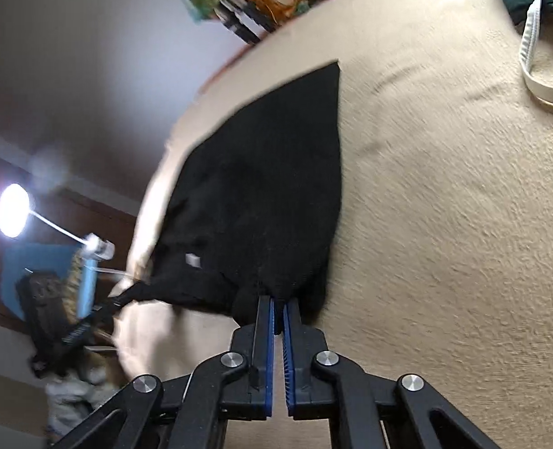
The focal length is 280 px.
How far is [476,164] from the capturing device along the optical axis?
0.103 metres

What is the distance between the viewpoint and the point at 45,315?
19.2 cm

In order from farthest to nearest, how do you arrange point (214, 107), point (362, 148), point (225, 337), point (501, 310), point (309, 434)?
point (214, 107) > point (225, 337) > point (362, 148) > point (309, 434) > point (501, 310)

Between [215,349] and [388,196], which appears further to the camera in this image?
[215,349]

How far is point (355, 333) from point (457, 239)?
0.064 m

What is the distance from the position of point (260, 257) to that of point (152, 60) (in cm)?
65.1

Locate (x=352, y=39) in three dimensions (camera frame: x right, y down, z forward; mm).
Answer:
(74, -180, 217)

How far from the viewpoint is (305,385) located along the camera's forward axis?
0.223ft

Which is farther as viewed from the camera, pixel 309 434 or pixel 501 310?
pixel 309 434

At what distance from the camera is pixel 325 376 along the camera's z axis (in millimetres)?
70

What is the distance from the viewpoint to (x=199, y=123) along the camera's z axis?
1.456ft

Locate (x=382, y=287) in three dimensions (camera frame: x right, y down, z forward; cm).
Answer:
(4.9, 2.9, 11.9)

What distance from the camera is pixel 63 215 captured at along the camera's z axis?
3.946ft

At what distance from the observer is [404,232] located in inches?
4.78

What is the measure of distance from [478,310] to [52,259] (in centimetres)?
109.0

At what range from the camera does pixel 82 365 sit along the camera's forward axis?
0.213 m

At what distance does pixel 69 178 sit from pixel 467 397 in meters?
1.791

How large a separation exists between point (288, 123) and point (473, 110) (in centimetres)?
14.1

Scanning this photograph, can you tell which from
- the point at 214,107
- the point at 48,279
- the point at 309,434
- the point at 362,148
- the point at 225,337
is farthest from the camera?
the point at 214,107

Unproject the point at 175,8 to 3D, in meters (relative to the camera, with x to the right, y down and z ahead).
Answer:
(-0.203, -0.446, 0.408)

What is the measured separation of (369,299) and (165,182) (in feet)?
1.388

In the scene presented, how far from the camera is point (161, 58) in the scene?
54.6cm

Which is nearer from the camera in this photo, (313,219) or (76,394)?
(313,219)
